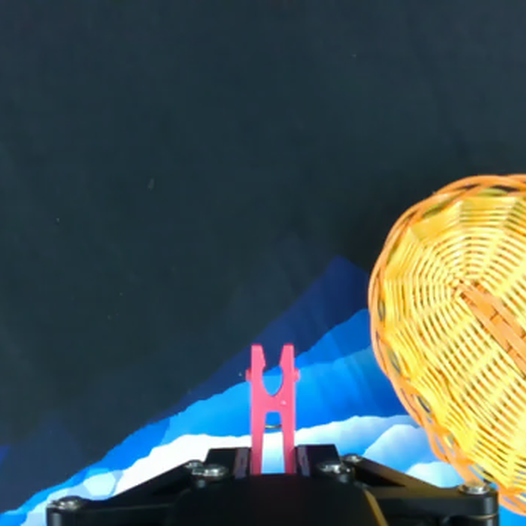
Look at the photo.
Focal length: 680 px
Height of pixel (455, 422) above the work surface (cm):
2
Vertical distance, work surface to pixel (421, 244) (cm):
2
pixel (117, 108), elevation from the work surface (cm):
0
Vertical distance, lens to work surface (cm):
39
